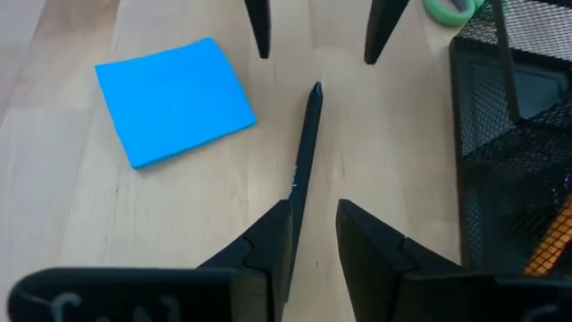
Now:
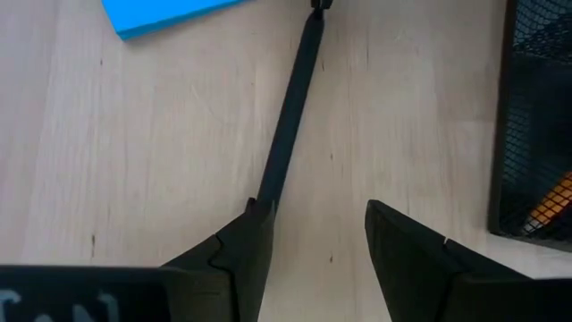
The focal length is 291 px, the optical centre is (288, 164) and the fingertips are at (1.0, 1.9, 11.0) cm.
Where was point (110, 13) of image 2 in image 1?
[128, 153]
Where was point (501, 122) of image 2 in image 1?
[463, 218]
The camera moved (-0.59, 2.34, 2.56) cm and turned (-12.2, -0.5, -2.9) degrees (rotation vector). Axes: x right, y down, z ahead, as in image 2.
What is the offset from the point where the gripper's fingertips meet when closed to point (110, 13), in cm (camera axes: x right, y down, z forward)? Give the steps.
Match in image 1: (128, 153)
Lens distortion: small
Corrected for the turn = (128, 153) rotated by (12.2, 0.5, 2.9) degrees = (128, 81)
Parallax in y = 81 - 13 = 68 px
Pixels from centre = 81 - 164 = -83 px
Depth = (focal length * move down - pixels from centre * move ahead) / parallax = (291 * 2.34 - (-83) * 2.56) / 68 = (680.94 - (-212.48)) / 68 = 893.42 / 68 = 13.1 cm
Right of the camera ≈ -8.2 cm
Down from the camera ≈ -6.9 cm
Offset = (right, down, depth) - fingertips = (-8.2, -6.9, 13.1) - (1.0, 1.9, 11.0) = (-9.2, -8.8, 2.1) cm
Between the fingers? no
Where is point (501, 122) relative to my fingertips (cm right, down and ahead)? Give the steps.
Match in image 1: (463, 218)
Lens distortion: small
Corrected for the turn = (463, 218) rotated by (12.2, 0.5, 2.9) degrees = (462, 164)
Parallax in y = 164 - 122 = 42 px
Pixels from centre = 164 - 164 = 0 px
Depth = (focal length * move down - pixels from centre * move ahead) / parallax = (291 * 2.34 - 0 * 2.56) / 42 = (680.94 - 0) / 42 = 680.94 / 42 = 16.2 cm
Right of the camera ≈ 12.1 cm
Down from the camera ≈ -2.4 cm
Offset = (right, down, depth) - fingertips = (12.1, -2.4, 16.2) - (1.0, 1.9, 11.0) = (11.1, -4.3, 5.2) cm
Between the fingers? no
